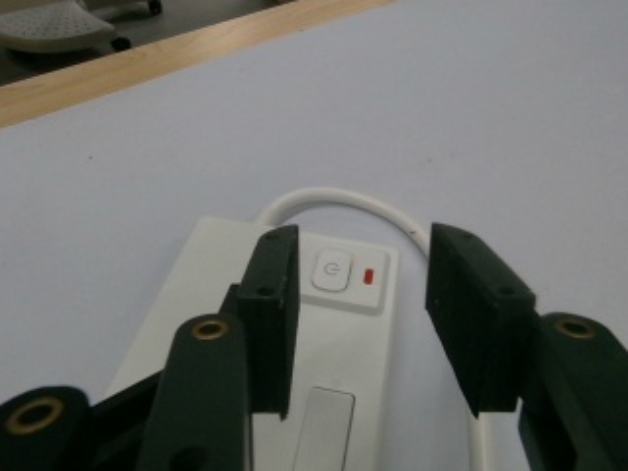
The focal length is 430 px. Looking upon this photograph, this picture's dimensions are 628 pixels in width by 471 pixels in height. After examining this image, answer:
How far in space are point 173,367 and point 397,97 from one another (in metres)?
0.255

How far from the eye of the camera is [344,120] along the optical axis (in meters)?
0.264

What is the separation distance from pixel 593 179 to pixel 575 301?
3.38 inches

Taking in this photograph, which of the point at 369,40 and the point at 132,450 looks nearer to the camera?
the point at 132,450

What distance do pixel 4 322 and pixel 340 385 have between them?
5.66 inches

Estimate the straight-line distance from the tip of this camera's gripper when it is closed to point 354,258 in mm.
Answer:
52

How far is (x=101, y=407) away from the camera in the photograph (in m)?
0.066

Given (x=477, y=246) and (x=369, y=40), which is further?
(x=369, y=40)

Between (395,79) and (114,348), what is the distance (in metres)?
0.239

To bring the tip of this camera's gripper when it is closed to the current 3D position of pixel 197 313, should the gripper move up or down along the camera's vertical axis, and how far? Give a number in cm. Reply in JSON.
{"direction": "down", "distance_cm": 2.0}

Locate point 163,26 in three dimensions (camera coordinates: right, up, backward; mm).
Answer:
(-580, 807, -1645)

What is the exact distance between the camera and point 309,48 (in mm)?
323

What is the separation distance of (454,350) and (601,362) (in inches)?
1.24

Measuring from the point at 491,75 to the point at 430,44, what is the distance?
0.191 ft

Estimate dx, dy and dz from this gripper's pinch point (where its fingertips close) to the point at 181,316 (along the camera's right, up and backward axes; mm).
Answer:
(-58, -21, -37)

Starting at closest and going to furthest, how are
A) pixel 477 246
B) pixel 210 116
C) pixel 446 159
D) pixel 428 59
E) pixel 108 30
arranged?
pixel 477 246 < pixel 446 159 < pixel 210 116 < pixel 428 59 < pixel 108 30

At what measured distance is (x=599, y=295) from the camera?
0.181 meters

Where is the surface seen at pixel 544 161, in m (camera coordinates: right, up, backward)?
(0.130, 0.041, -0.237)

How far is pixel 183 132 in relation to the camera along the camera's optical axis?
0.258 metres

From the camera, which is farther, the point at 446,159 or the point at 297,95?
the point at 297,95

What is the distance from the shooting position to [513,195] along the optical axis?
22.1 centimetres

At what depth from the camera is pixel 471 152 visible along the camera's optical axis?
24.4cm

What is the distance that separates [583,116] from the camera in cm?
26.4

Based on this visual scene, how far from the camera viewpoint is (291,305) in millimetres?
89

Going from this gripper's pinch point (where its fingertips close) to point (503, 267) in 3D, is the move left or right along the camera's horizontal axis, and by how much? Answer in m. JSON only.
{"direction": "right", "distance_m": 0.026}

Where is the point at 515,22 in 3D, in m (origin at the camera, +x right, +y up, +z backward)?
(0.167, 0.177, -0.349)

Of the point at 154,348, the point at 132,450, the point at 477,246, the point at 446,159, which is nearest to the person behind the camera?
the point at 132,450
